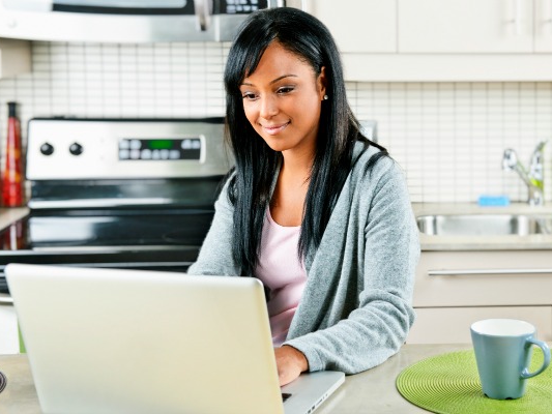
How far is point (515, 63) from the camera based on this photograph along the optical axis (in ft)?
9.52

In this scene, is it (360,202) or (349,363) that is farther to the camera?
(360,202)

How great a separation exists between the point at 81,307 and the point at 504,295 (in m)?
1.73

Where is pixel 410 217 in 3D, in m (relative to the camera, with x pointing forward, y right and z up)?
(1.71, 0.24, -0.02)

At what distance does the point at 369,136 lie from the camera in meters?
3.04

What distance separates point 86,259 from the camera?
2.56 metres

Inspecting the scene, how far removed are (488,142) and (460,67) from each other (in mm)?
466

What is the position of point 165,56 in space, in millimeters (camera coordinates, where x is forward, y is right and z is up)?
(3267, -375, 509)

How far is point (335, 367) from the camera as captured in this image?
1.46 metres

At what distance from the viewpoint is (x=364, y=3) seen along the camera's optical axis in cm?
288

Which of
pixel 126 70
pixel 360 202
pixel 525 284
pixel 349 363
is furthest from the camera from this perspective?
pixel 126 70

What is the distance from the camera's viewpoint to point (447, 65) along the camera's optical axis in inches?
114

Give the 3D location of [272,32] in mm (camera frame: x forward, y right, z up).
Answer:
(1714, -6, 310)

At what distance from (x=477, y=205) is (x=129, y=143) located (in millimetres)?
1171

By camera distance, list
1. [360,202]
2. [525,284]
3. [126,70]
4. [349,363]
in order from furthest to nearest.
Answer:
1. [126,70]
2. [525,284]
3. [360,202]
4. [349,363]

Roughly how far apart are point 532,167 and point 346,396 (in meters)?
2.03

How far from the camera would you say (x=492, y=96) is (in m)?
3.26

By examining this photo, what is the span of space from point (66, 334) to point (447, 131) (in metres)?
2.25

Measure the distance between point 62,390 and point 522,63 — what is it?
2.03 meters

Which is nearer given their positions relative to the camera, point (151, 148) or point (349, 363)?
point (349, 363)

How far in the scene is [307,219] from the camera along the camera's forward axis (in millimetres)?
1804

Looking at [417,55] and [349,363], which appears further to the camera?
[417,55]

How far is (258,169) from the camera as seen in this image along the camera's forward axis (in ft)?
6.28
